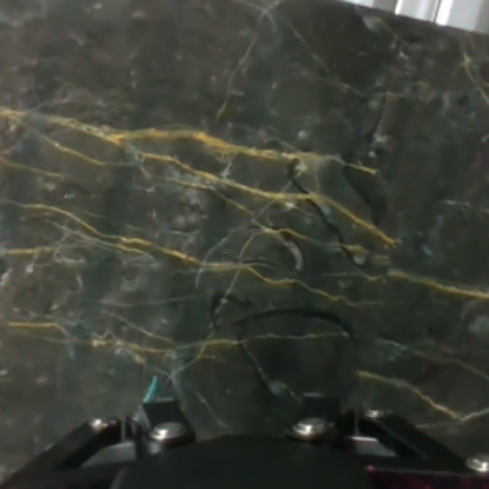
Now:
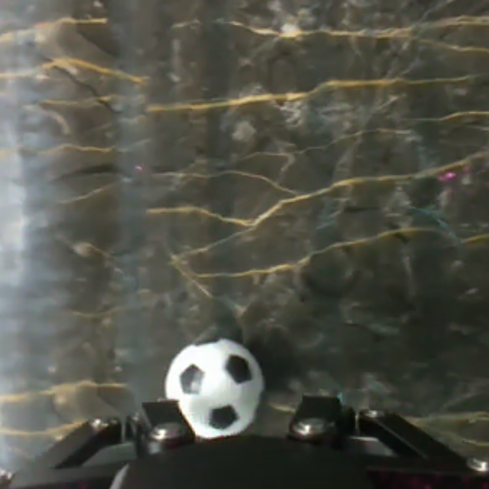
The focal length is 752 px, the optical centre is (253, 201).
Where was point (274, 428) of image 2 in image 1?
out of view
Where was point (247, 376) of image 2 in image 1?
out of view
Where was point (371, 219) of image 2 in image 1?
out of view
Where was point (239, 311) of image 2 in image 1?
out of view
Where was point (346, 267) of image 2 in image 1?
out of view
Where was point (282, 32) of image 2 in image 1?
out of view
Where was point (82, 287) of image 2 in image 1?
out of view
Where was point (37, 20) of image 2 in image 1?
out of view
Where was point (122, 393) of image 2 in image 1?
out of view
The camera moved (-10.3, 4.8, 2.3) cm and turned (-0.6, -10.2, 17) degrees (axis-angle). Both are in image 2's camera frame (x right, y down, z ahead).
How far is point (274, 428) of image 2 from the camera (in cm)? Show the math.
Match in image 1: out of view, so can't triangulate
Depth by eye ≈ 29.6 cm
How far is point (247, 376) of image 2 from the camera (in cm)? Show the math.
Match in image 1: out of view, so can't triangulate
Depth by eye ≈ 27.0 cm
